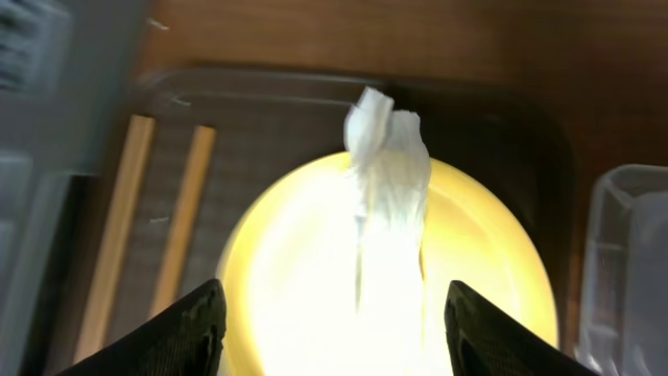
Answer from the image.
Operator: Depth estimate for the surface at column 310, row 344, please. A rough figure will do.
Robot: Roughly 0.20 metres
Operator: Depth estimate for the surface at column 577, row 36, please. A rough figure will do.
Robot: Roughly 0.21 metres
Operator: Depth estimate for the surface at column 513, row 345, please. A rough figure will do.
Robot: Roughly 0.06 metres
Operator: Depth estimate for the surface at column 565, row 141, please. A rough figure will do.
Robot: Roughly 0.20 metres
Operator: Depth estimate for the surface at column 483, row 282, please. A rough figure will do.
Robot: Roughly 0.19 metres
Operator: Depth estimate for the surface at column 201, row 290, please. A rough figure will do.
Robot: Roughly 0.08 metres
